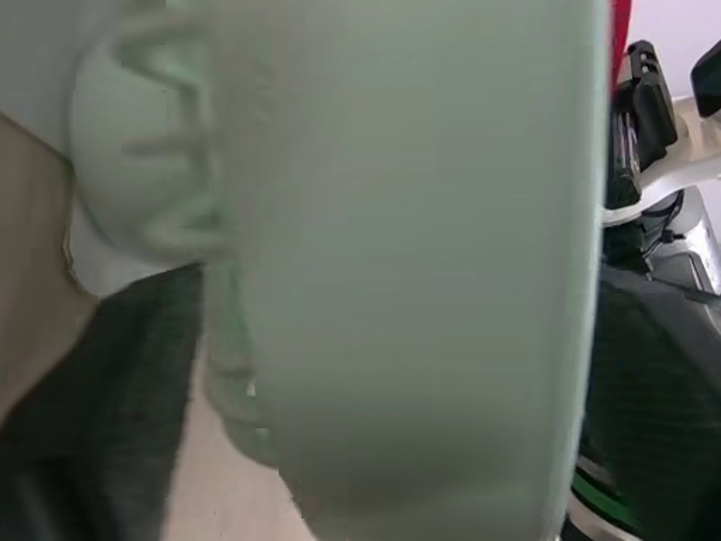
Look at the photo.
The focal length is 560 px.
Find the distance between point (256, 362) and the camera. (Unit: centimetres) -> 6.6cm.
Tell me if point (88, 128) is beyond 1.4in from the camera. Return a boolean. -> True
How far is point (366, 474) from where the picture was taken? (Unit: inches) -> 2.7in.
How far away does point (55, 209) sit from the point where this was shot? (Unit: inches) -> 3.3in.
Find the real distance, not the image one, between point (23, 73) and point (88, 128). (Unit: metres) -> 0.012m.
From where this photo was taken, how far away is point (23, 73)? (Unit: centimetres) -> 7.8cm.
